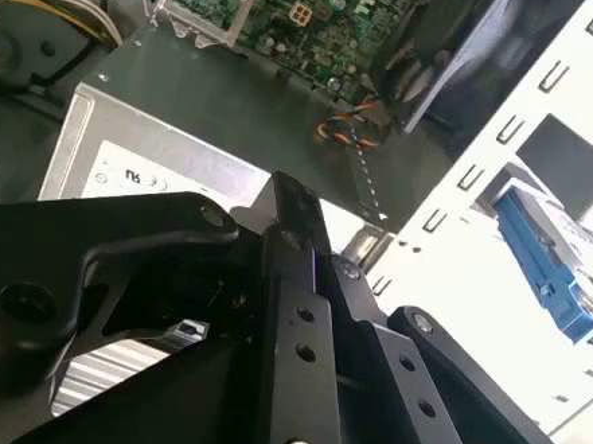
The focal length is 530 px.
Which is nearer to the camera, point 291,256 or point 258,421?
point 258,421

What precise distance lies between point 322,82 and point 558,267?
0.177 meters

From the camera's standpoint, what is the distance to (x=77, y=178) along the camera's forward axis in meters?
0.216

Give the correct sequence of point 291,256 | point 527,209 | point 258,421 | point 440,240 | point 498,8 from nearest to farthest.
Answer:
point 258,421 → point 291,256 → point 498,8 → point 440,240 → point 527,209

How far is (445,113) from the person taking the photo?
0.212 m

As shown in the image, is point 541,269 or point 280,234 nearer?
point 280,234

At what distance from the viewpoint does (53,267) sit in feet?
0.249

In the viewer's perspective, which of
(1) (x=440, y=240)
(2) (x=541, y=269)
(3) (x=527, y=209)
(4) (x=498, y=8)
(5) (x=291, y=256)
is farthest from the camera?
(3) (x=527, y=209)

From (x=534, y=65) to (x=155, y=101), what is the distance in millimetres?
142

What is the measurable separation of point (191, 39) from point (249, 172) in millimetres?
125

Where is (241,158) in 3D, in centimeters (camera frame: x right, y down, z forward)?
(-2.3, -2.6, 21.6)

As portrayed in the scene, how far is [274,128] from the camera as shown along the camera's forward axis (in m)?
0.265

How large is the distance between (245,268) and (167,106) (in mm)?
131

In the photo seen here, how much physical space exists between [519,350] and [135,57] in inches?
16.79

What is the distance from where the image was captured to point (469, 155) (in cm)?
20.0

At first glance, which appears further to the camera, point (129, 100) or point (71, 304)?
point (129, 100)

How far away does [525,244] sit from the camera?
0.327 m

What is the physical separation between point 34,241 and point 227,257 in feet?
0.130

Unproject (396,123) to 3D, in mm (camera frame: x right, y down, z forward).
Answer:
(40, -40, 219)

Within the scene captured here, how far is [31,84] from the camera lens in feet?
1.129

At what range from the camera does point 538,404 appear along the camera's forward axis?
21.18 inches

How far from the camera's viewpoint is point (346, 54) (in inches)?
13.13

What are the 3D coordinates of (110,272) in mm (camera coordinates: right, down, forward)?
(-32, 9, 89)
